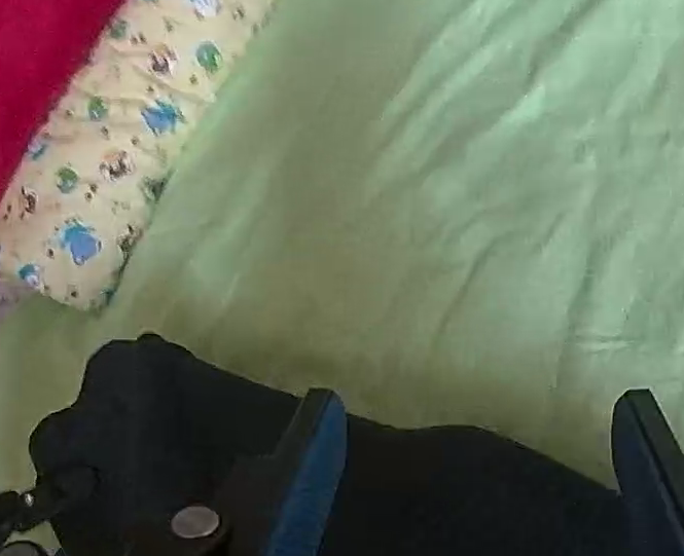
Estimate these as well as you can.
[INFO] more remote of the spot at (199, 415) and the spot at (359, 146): the spot at (359, 146)
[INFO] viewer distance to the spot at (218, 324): 0.376 meters
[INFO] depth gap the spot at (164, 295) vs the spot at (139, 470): 0.166 meters
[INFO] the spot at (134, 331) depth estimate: 0.474 meters
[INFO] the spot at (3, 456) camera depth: 0.549 meters
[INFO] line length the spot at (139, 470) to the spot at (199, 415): 0.043 meters
